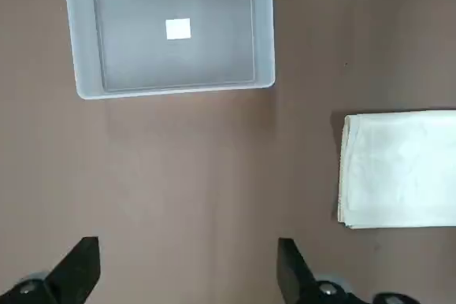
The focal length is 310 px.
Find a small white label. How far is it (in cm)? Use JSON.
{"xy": [178, 27], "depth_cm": 57.8}
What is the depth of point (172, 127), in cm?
60.3
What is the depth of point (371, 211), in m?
0.624
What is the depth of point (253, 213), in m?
0.630
